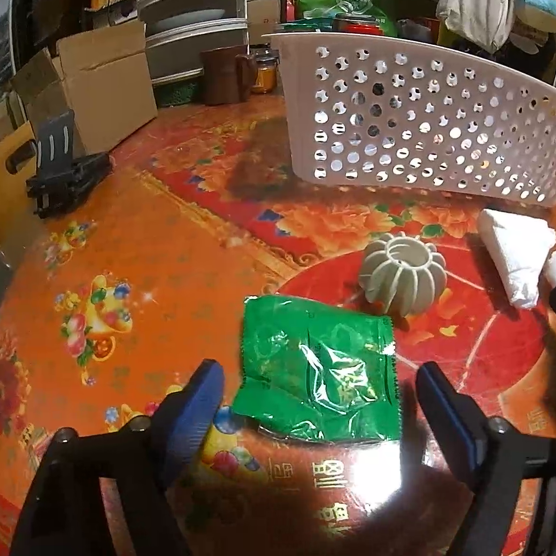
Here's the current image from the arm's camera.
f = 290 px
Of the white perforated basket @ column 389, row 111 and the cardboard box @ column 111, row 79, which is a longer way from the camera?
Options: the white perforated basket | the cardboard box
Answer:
the cardboard box
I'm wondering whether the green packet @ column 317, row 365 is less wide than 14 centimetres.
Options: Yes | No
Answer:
Yes
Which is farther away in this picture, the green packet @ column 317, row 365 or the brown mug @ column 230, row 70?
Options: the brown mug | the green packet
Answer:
the brown mug
